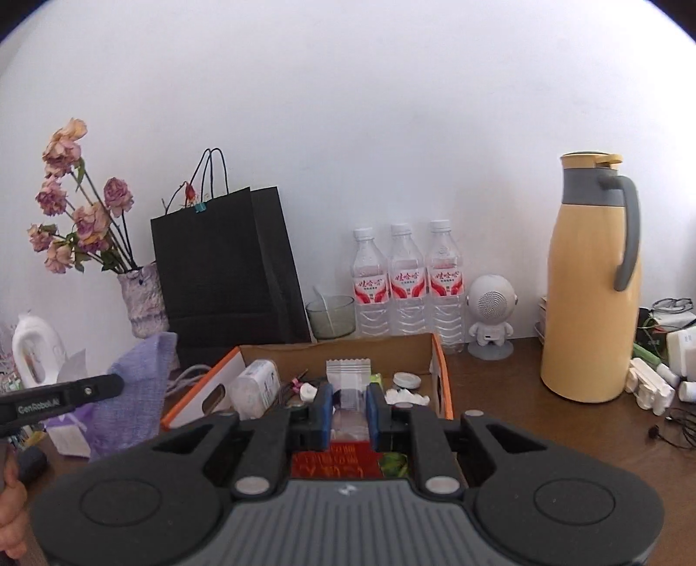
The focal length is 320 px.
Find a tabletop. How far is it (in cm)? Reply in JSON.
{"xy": [500, 392], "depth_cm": 41.1}
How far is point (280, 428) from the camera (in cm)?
8.1
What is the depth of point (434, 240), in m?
0.502
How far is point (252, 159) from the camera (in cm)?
54.9
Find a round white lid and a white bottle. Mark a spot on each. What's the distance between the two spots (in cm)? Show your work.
Round white lid: pixel (407, 380), depth ~ 45.5 cm
White bottle: pixel (257, 388), depth ~ 43.1 cm
Offset across the image ~ 21.2 cm
Depth offset = 45.5 - 43.1 = 2.4 cm
Straight-line distance = sqrt(offset across the image**2 + depth offset**2) = sqrt(21.2**2 + 2.4**2) = 21.3 cm
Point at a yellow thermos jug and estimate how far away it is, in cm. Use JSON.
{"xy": [592, 279], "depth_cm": 29.7}
